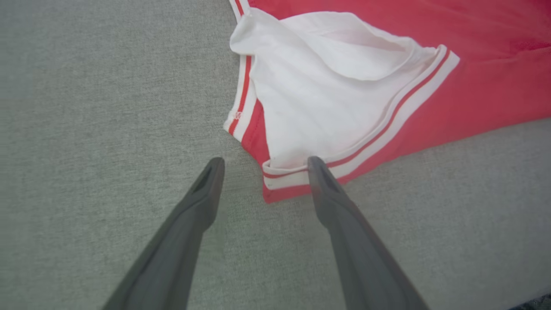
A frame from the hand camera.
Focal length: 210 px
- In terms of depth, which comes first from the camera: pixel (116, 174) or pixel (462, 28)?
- Pixel (116, 174).
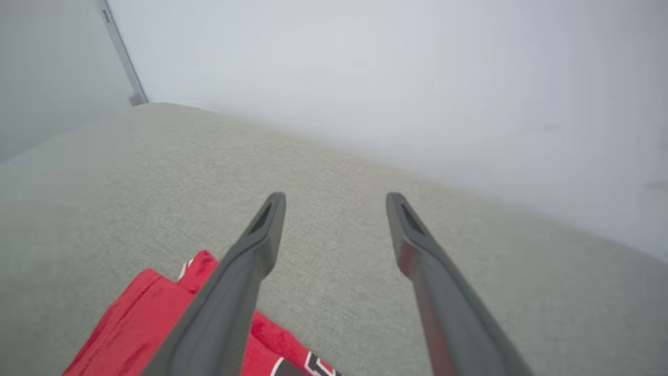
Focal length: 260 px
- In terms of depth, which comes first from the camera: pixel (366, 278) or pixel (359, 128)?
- Pixel (366, 278).
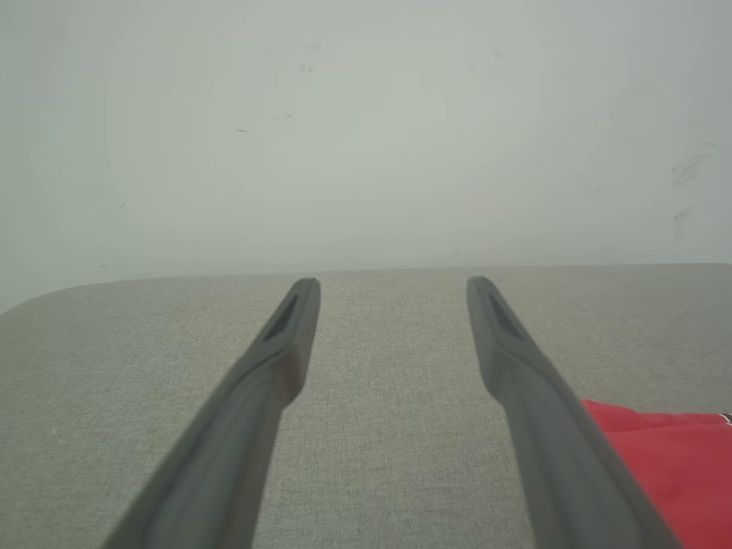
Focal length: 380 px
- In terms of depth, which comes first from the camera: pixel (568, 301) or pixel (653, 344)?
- Pixel (653, 344).
